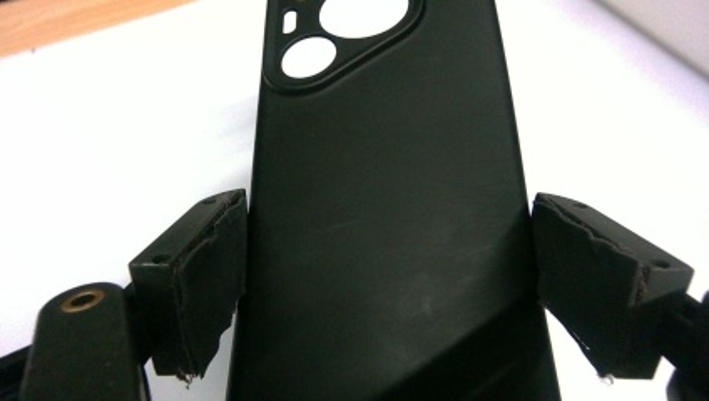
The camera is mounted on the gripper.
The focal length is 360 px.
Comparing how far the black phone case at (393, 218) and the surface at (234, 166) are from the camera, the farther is the surface at (234, 166).
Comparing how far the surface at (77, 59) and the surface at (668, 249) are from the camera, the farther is the surface at (77, 59).
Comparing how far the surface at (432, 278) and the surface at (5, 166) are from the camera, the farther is the surface at (5, 166).
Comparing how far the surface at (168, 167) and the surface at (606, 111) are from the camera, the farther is the surface at (606, 111).
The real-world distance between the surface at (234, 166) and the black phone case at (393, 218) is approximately 13.3 centimeters.
